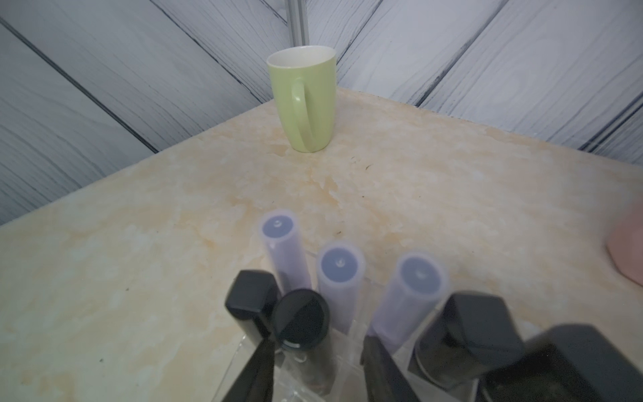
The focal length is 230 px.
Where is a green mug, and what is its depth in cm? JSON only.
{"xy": [302, 104], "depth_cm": 24.0}
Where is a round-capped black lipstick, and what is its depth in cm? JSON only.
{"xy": [301, 320], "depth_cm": 8.0}
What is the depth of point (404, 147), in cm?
28.9
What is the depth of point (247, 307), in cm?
7.9
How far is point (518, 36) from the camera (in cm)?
26.7
